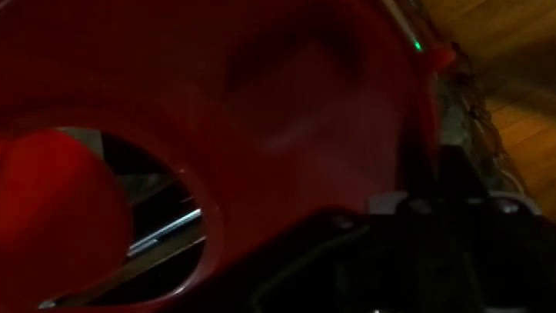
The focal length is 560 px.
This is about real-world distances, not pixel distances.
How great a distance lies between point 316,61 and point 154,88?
0.172ft

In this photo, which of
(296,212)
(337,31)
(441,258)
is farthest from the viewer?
(296,212)

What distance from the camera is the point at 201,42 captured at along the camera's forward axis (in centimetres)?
17.1

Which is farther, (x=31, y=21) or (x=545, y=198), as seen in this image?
(x=545, y=198)

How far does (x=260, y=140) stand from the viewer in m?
0.182

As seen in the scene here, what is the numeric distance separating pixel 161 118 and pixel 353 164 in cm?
6.3

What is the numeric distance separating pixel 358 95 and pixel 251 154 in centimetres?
4.0

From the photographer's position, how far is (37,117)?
184mm

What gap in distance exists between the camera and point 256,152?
0.183 metres

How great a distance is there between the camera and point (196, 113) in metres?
0.183

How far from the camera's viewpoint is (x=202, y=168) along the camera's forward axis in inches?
7.39

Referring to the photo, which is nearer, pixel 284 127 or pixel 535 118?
pixel 284 127

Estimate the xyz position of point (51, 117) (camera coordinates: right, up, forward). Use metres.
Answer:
(-0.071, 0.013, 0.184)

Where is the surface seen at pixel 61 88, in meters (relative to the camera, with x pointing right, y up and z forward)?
(-0.066, 0.021, 0.180)

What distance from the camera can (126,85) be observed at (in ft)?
0.591

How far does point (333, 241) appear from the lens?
0.114m

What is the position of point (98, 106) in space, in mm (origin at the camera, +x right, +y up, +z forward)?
(-56, 16, 182)

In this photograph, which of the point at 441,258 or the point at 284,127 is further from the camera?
the point at 284,127

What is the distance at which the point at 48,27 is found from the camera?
0.169 m

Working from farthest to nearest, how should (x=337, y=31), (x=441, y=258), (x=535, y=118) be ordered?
1. (x=535, y=118)
2. (x=337, y=31)
3. (x=441, y=258)

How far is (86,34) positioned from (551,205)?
142.1 cm

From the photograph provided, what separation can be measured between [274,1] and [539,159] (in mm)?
1336

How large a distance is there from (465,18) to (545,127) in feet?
1.085
